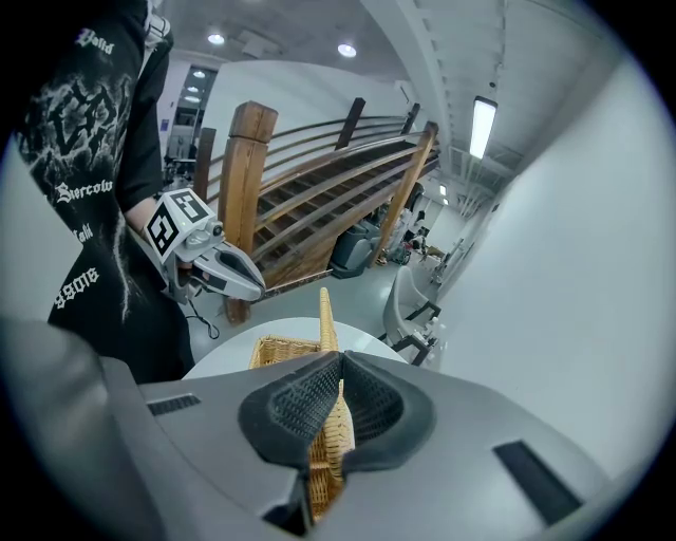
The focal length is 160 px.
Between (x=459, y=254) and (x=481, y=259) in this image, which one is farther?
(x=459, y=254)

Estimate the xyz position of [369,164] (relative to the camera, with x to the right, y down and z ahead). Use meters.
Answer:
(0.239, -0.962, 1.252)

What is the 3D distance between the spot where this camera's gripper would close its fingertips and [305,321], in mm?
316

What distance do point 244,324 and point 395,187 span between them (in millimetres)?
2433

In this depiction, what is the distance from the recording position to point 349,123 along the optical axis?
2324 mm

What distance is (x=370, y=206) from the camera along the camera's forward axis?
1.886 metres

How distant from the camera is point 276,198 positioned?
2.106m

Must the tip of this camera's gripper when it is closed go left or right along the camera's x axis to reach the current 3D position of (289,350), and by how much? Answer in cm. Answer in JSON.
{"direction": "left", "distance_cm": 8.6}

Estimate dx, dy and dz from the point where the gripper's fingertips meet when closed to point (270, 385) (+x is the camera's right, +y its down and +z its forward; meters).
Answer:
(-0.023, -0.005, -0.049)

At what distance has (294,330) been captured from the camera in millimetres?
368

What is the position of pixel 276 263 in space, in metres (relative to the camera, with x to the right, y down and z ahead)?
(-0.558, -0.079, 1.302)

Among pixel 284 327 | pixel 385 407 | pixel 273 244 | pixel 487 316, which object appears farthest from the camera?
pixel 273 244

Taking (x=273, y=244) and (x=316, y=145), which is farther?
(x=316, y=145)

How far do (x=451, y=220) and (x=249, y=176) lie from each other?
5.192m

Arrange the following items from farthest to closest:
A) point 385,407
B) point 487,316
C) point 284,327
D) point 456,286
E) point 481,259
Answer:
point 456,286, point 481,259, point 487,316, point 284,327, point 385,407

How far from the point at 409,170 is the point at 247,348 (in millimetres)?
2574

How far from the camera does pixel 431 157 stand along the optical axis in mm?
2601

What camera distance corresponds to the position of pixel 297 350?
0.865 ft

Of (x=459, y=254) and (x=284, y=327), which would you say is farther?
(x=459, y=254)

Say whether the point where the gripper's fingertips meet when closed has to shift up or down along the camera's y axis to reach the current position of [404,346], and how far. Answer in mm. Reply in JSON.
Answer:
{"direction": "down", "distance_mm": 293}

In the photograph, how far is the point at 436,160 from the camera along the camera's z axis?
8.786ft

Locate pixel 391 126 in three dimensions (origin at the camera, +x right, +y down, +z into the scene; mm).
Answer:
(1234, -3682, 3098)

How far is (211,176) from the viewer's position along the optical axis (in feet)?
4.702

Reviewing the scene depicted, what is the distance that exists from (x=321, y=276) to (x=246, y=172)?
146.1 cm

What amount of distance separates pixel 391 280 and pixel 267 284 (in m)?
2.016

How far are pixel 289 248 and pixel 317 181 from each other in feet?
4.840

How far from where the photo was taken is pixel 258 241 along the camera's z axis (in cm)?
160.1
